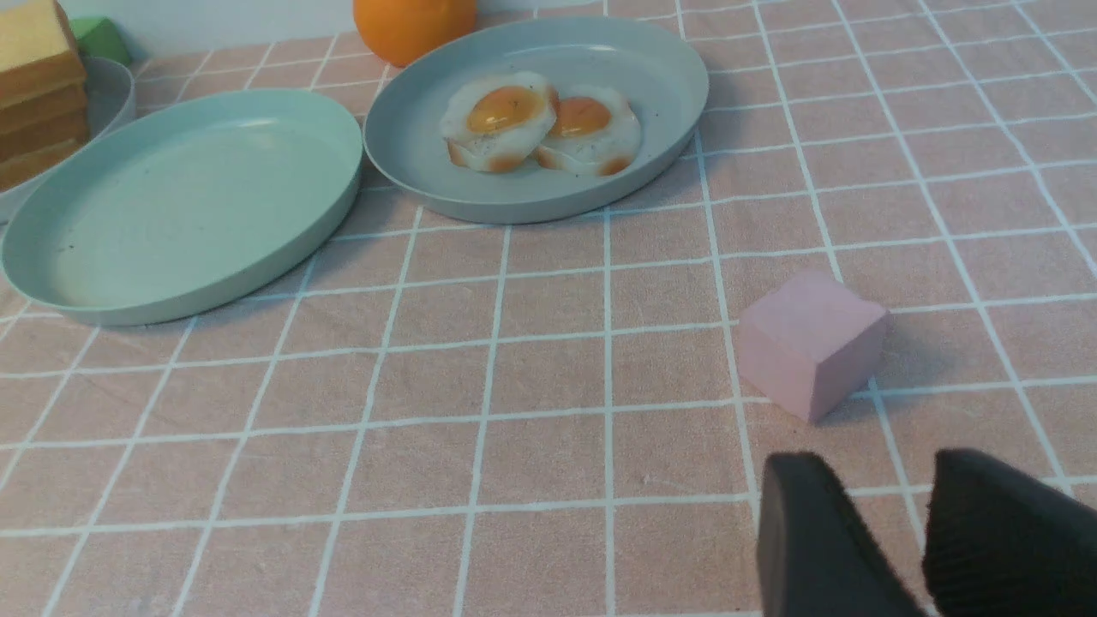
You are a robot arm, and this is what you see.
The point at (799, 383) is 2 centimeters above the table.
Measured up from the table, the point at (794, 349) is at 3 centimeters.
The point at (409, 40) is 2 centimeters above the table.
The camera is 23 centimeters above the table.
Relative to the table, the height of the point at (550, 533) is 0 centimeters.
